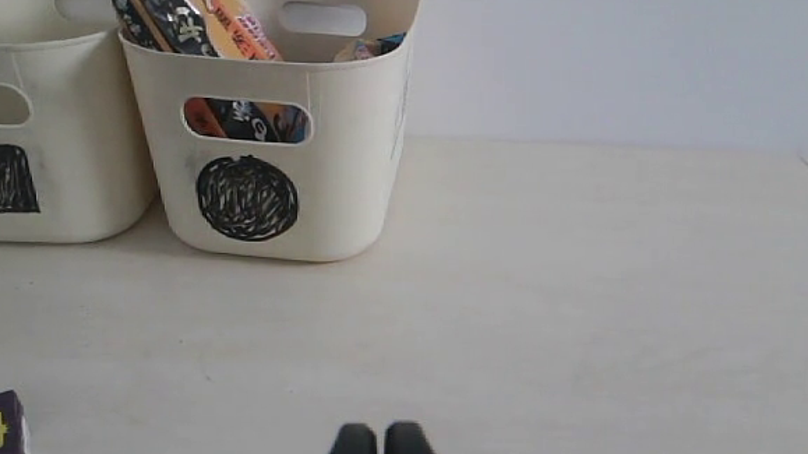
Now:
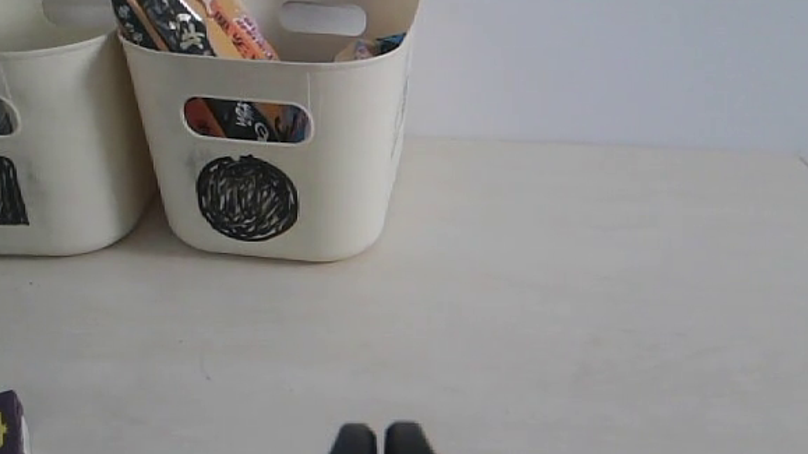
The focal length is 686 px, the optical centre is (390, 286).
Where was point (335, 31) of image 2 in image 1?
[335, 31]
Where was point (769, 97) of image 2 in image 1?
[769, 97]
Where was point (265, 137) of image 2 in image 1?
[264, 134]
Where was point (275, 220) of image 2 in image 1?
[275, 220]
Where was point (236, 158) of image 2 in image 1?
[236, 158]
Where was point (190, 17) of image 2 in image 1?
[189, 11]
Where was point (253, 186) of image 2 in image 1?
[252, 186]
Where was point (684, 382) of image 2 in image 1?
[683, 383]
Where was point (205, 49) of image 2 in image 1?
[204, 43]
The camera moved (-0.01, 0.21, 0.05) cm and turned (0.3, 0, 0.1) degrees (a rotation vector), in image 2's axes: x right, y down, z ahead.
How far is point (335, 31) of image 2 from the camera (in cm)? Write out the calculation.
Same point in image 1: (335, 31)
Lens distortion: small
Corrected for the turn = (335, 31) rotated by (-0.3, 0, -0.1) degrees = (335, 35)
Disparity in y = 35 − 31 = 4 px, too small to triangulate
Estimated depth ≈ 61.3 cm
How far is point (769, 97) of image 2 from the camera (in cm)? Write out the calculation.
Same point in image 1: (769, 97)
Lens distortion: small
Corrected for the turn = (769, 97) rotated by (-0.3, 0, -0.1) degrees = (768, 100)
Disparity in y = 100 − 97 = 3 px, too small to triangulate
Estimated depth ≈ 61.9 cm
